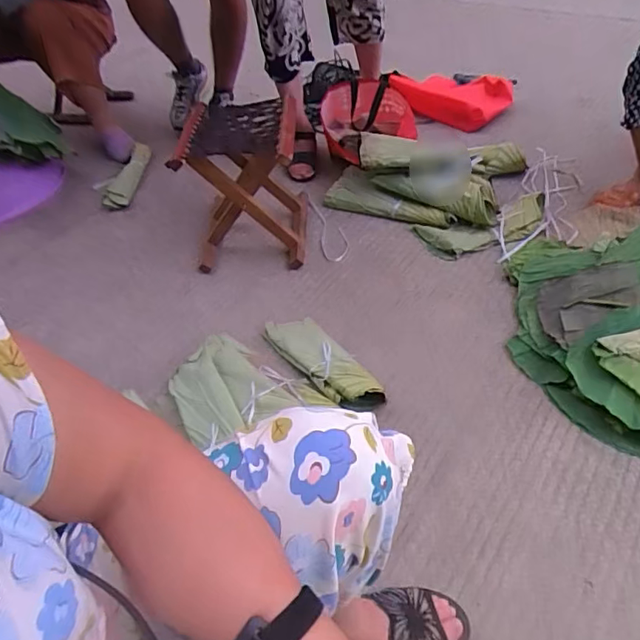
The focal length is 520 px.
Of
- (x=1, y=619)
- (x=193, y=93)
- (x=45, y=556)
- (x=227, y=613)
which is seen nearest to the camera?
(x=1, y=619)

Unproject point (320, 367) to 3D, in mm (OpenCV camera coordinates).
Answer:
(1, 97, 1063)

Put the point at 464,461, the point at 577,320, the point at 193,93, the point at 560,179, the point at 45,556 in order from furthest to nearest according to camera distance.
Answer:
the point at 193,93, the point at 560,179, the point at 577,320, the point at 464,461, the point at 45,556

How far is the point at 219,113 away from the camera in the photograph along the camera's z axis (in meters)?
1.372

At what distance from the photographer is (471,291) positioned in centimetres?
124.2

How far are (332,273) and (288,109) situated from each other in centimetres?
41.1

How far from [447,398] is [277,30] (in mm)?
1042

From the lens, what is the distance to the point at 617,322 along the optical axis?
100.9 centimetres

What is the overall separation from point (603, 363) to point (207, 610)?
882mm

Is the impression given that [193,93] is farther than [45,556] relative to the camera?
Yes

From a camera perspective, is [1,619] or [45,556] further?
[45,556]

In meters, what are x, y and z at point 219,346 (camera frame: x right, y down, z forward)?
(-0.219, 0.059, 1.135)

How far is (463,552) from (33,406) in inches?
29.39

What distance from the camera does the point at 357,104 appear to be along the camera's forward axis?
1605 mm

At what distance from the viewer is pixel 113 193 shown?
63.89 inches

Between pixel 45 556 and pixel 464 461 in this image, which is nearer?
pixel 45 556

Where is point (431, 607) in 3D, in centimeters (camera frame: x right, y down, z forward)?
(15.6, 40.3, 73.4)

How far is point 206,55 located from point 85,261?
854 millimetres

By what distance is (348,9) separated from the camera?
1.481 metres

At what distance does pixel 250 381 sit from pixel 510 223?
822mm

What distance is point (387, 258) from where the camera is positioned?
1359 mm

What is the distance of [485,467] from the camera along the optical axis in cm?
92.1

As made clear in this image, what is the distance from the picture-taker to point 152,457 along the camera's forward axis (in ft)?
1.139
